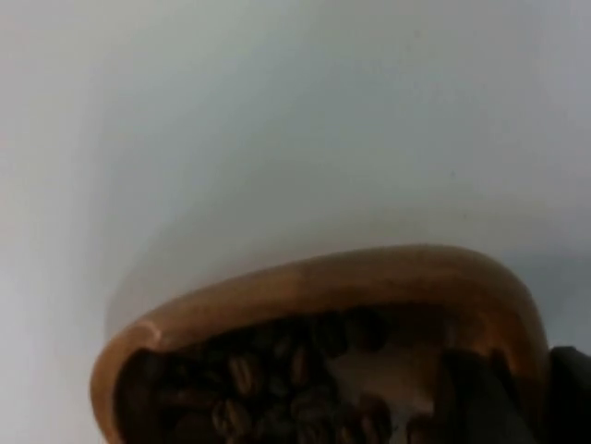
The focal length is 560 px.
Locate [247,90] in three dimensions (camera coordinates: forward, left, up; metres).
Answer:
(0.128, 0.011, 0.033)

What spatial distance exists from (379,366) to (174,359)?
0.047 m

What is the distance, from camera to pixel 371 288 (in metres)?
0.118

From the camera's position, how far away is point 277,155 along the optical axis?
131 millimetres

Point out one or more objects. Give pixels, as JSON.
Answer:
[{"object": "cup", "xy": [351, 278]}]

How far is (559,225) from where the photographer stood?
132 mm

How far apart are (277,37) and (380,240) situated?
0.170 feet

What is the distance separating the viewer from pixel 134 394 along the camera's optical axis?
0.418ft

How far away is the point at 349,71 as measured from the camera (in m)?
0.126

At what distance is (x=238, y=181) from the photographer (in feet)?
0.433

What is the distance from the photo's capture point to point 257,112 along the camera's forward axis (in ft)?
0.422

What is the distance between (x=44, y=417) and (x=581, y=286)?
0.137m

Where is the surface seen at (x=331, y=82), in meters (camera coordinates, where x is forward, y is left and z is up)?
(0.127, -0.008, 0.035)

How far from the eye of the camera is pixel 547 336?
13.7cm

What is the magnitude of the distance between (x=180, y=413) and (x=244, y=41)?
85 millimetres
